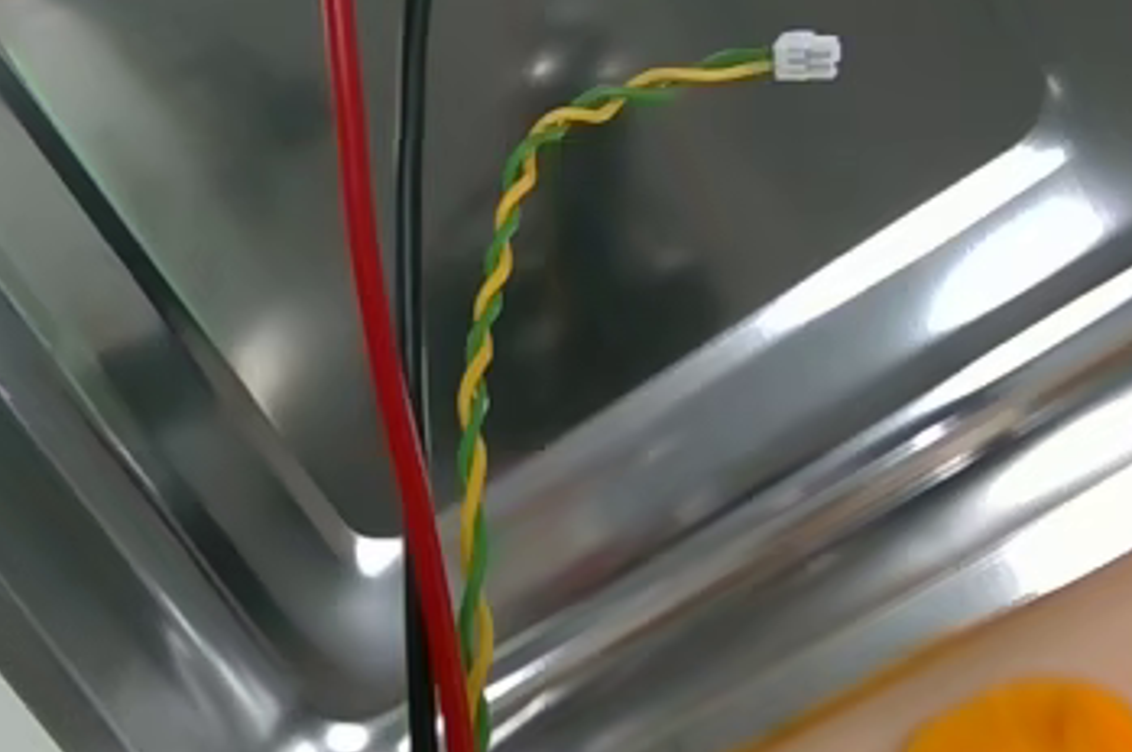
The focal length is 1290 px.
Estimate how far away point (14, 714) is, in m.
0.257
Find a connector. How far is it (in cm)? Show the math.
Location: (812, 63)
Edge pixels: (773, 56), (841, 56)
Apparent size = 841 - 773 = 68 px
Real size ≈ 1.1 cm
Depth = focal length · real size / apparent size = 1290 · 1.1 / 68 = 20.9 cm
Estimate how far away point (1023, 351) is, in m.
0.220
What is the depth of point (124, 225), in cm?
22.8
